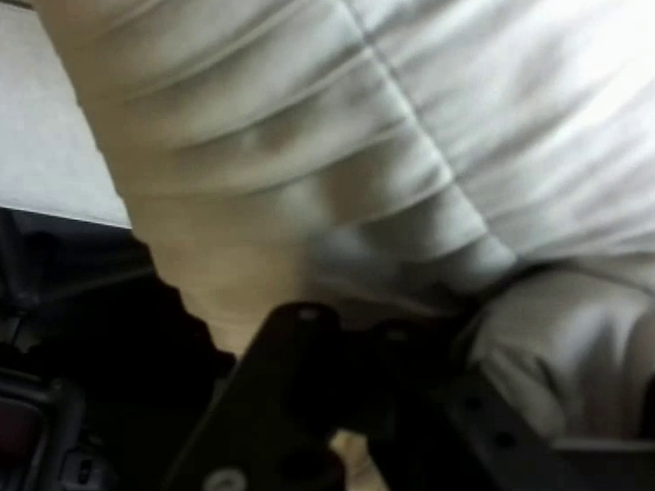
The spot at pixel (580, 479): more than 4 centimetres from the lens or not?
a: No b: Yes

b

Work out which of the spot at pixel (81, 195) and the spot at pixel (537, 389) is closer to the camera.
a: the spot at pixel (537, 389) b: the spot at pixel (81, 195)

a

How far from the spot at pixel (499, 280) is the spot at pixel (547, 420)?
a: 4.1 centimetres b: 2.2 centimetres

a

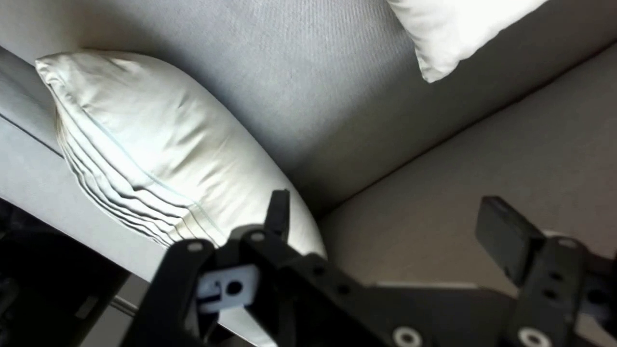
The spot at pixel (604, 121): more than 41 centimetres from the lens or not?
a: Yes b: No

b

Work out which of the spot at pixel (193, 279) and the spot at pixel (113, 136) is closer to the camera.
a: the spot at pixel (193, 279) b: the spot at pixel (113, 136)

a

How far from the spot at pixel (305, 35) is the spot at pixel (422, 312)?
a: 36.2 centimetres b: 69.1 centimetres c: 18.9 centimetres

a

